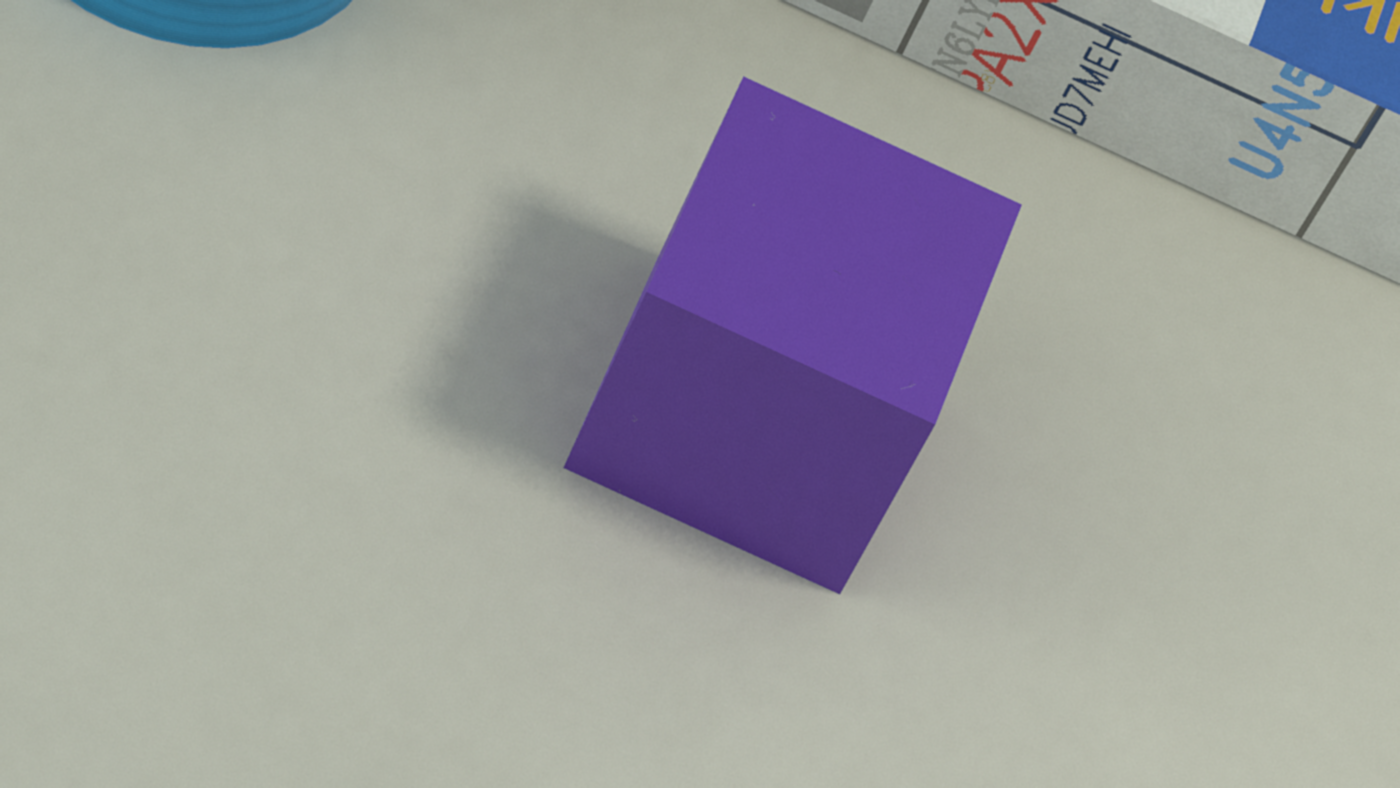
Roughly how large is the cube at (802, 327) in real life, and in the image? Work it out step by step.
Actual span ≈ 6.8 cm
Edges: (708, 534), (887, 142)
Span in the image = sqrt((887 - 708)^2 + (534 - 142)^2) = 431 px
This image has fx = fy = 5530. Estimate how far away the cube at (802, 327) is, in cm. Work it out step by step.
Depth = focal length * actual span / span in the image = 5530 * 6.8 / 431 = 87.2 cm
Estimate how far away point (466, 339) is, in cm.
88.1
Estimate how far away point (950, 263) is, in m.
0.855
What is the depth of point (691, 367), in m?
0.844
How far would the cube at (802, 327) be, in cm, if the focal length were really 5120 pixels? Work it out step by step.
Depth = focal length * actual span / span in the image = 5120 * 6.8 / 431 = 80.8 cm
